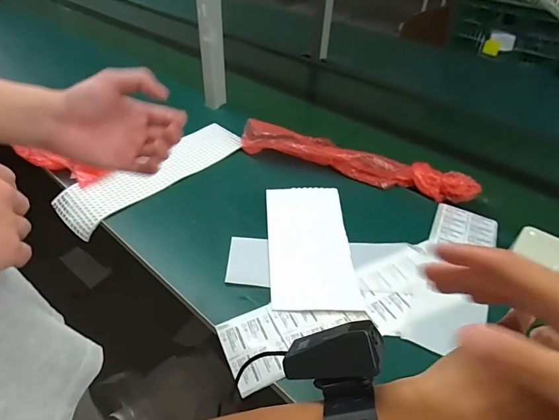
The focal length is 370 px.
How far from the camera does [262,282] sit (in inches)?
21.19

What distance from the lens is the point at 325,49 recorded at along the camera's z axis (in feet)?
3.638

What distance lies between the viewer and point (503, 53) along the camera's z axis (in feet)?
4.853

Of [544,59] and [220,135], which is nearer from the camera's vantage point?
[220,135]

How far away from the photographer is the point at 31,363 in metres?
0.286

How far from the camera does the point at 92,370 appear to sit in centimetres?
33.4

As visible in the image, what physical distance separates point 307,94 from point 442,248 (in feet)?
3.263

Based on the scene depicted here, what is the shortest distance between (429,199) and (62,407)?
0.611 metres

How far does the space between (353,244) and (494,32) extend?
1.352m

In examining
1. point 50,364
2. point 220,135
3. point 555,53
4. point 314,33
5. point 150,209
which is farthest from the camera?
point 555,53

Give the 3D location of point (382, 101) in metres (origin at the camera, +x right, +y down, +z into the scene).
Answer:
(0.294, -0.312, 1.097)

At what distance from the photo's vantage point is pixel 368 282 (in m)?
0.545

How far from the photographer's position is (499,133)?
1524 mm

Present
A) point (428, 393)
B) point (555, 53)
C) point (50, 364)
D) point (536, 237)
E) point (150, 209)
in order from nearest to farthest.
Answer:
1. point (428, 393)
2. point (50, 364)
3. point (536, 237)
4. point (150, 209)
5. point (555, 53)

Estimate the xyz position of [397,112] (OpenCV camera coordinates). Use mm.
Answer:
(331, -275, 1081)

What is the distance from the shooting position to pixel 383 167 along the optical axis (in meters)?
0.699

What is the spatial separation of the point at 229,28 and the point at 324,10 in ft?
0.923

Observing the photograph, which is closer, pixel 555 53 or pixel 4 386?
pixel 4 386

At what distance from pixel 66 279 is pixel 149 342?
38.5 centimetres

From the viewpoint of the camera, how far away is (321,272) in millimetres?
559

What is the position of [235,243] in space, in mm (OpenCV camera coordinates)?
(-70, 53, 593)

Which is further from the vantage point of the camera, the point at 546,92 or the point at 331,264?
the point at 546,92

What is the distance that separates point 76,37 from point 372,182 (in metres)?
1.734
